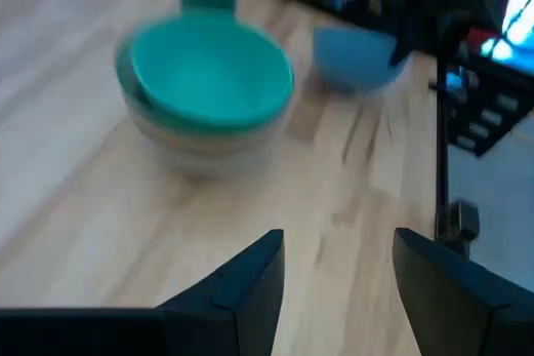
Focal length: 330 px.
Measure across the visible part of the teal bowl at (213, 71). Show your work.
Actual size ≈ 14.7 cm
Opposite edges: (135, 73), (291, 73)
Size in pixels = 291 - 135 = 156 px
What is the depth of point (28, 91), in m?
0.39
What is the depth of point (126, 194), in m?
0.35
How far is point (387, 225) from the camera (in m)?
0.42
